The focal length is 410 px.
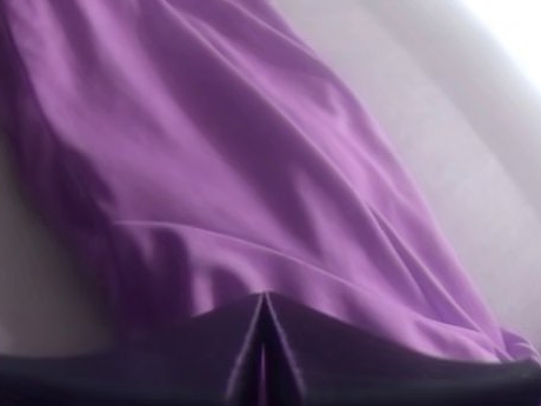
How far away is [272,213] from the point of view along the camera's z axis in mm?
152

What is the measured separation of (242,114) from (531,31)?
14.24 inches

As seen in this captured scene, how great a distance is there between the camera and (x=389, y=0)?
0.887 feet

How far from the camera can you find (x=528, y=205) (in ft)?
0.80

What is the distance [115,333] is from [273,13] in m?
0.20

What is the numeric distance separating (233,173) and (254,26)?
0.327 feet

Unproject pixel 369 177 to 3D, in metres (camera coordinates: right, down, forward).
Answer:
(0.044, -0.011, 0.175)

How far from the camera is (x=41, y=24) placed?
0.17 metres

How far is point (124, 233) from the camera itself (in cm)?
13.5

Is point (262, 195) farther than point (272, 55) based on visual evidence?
No

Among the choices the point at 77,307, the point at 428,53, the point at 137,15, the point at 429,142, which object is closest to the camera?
the point at 77,307

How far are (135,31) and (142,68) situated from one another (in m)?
0.03

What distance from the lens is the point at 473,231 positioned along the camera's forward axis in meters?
0.22

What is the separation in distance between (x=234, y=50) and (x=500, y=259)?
199 millimetres

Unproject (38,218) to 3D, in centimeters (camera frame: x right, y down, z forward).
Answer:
(-10.3, 0.7, 15.9)

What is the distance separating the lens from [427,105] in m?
0.24

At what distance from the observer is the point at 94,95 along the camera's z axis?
0.528 feet

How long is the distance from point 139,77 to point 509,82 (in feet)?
0.93

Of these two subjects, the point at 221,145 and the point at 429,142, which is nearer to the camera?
the point at 221,145

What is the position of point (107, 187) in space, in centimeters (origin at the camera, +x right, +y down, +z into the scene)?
(-6.0, -0.6, 14.0)

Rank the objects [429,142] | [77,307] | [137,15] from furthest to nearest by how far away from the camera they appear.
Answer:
[429,142], [137,15], [77,307]

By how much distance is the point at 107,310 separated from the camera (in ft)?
0.51

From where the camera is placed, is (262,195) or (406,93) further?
(406,93)
